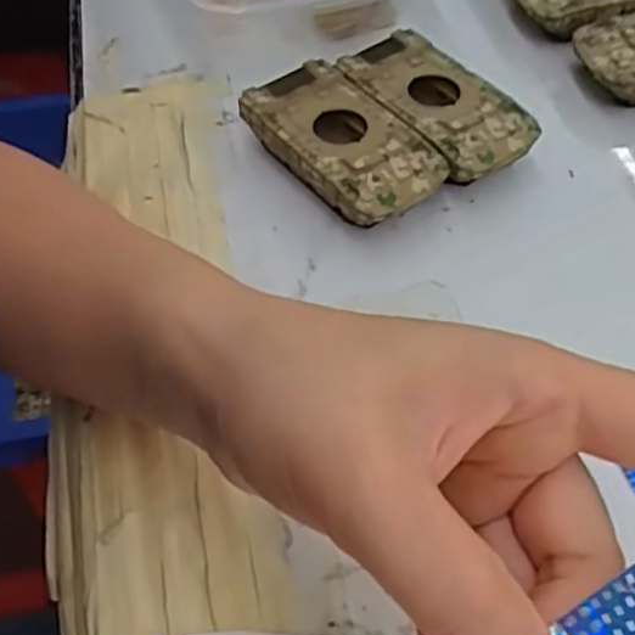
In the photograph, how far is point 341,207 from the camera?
33.1cm

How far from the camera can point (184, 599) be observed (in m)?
0.246

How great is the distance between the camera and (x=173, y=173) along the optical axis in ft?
1.185

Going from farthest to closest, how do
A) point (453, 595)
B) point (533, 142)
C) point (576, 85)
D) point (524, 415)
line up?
1. point (576, 85)
2. point (533, 142)
3. point (524, 415)
4. point (453, 595)

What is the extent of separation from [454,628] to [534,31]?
36.1cm

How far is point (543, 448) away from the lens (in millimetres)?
181

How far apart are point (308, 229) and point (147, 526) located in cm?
14.6

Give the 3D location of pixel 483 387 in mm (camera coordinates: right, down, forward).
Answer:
(37, 15, 175)

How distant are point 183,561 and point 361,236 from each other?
0.519ft

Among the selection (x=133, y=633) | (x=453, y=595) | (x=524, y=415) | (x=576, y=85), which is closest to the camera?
(x=453, y=595)

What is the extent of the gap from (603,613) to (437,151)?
220mm

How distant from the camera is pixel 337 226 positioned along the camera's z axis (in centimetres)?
34.1

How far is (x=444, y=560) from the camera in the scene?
0.149 meters

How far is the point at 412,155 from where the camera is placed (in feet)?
1.107

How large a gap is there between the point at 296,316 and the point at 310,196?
168mm

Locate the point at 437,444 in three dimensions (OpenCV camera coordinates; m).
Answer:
(0.026, 0.028, 0.173)

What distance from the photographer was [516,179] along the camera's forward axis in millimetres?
358

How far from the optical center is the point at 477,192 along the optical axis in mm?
353

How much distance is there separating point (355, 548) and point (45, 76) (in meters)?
0.935

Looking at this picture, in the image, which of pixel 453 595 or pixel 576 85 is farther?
pixel 576 85

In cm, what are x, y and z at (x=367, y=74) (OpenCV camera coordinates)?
(2.4, -11.7, 36.6)
